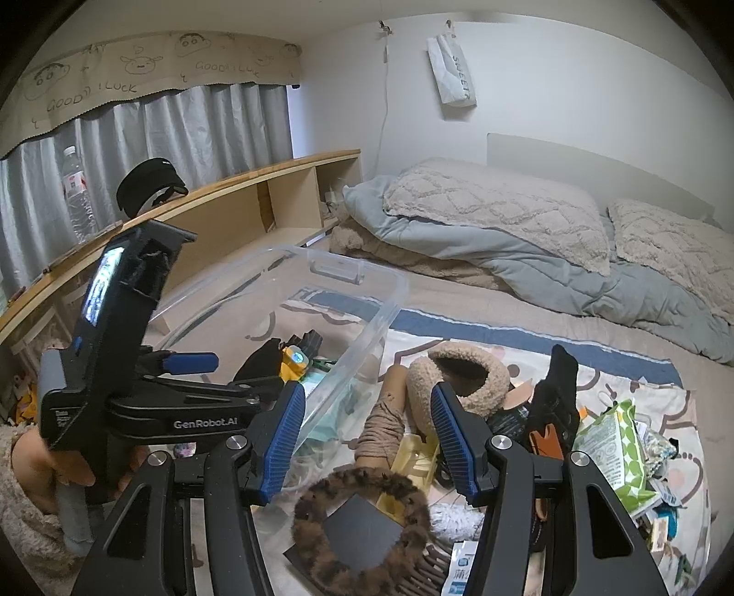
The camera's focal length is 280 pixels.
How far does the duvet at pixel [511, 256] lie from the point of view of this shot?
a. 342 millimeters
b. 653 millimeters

b. 653 millimeters

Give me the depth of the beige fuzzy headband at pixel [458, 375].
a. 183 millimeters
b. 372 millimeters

b. 372 millimeters

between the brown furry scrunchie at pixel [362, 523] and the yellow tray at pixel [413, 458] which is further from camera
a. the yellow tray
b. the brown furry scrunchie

a. the yellow tray

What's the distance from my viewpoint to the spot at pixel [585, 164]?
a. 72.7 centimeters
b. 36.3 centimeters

a. 72.7 centimeters

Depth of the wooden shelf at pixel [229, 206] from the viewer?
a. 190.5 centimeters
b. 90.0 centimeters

b. 90.0 centimeters

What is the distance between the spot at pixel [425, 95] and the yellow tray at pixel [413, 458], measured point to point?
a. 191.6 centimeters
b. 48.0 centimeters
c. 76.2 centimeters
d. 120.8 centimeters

d. 120.8 centimeters

